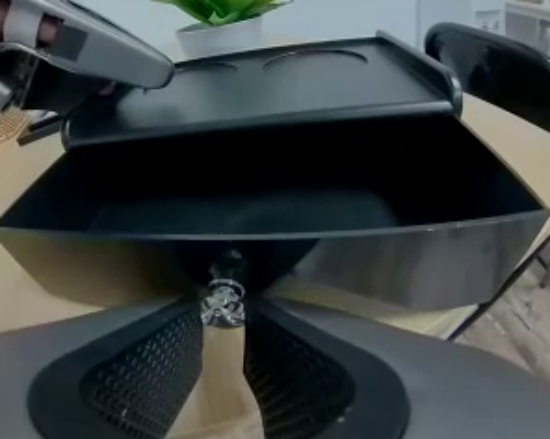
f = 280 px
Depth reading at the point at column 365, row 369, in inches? 2.6 inches
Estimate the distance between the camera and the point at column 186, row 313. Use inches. 3.7 inches
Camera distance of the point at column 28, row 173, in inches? 9.9 inches
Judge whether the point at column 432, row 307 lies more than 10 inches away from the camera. no
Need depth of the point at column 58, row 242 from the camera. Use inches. 4.5 inches
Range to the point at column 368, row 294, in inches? 5.2 inches
